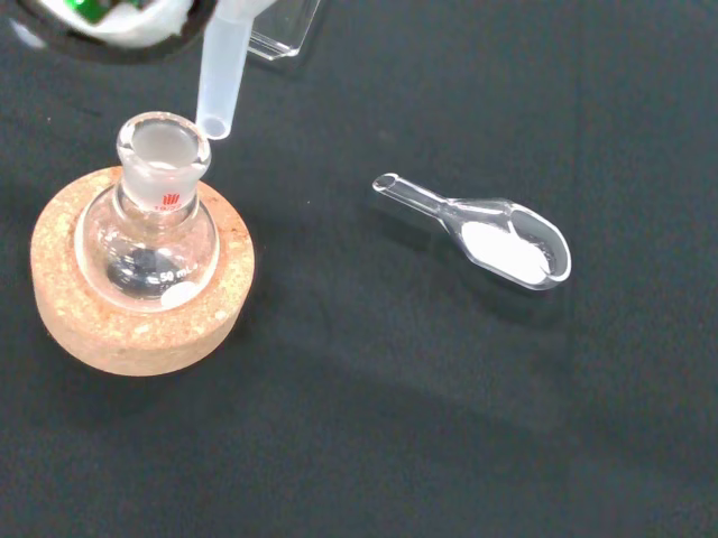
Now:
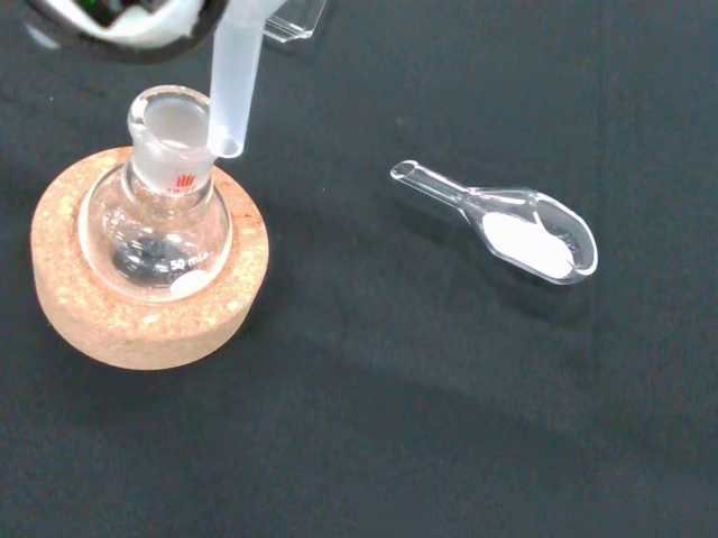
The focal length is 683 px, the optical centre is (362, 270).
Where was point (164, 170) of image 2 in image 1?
[151, 190]
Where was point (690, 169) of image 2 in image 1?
[665, 177]
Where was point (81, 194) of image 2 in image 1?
[77, 212]
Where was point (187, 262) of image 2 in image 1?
[176, 275]
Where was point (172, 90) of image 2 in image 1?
[157, 116]
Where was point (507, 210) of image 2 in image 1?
[484, 219]
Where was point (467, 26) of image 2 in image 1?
[448, 40]
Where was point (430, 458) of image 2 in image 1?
[408, 457]
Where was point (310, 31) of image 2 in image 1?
[296, 50]
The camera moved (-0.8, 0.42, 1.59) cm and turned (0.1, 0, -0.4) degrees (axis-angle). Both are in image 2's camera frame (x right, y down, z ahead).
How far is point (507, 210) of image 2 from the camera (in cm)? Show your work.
In image 1: (484, 219)
Lens distortion: small
With the camera's turn undone = (484, 219) rotated by (-0.1, 0, 0.4) degrees = (484, 221)
Shift in x = 484 - 507 = -23 px
Pixels from centre = 484 - 362 = 122 px
Depth = (focal length × move right - pixels from centre × move ahead) / shift = (683 × (-0.8) - 122 × 1.59) / (-23) = (-546.4 - 193.98) / (-23) = -740.38 / (-23) = 32.2 cm
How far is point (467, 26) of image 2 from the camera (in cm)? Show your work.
In image 1: (448, 40)
Lens distortion: small
With the camera's turn undone = (448, 40) rotated by (-0.1, 0, 0.4) degrees = (450, 42)
Shift in x = 450 - 467 = -17 px
Pixels from centre = 450 - 362 = 88 px
Depth = (focal length × move right - pixels from centre × move ahead) / shift = (683 × (-0.8) - 88 × 1.59) / (-17) = (-546.4 - 139.92) / (-17) = -686.32 / (-17) = 40.4 cm
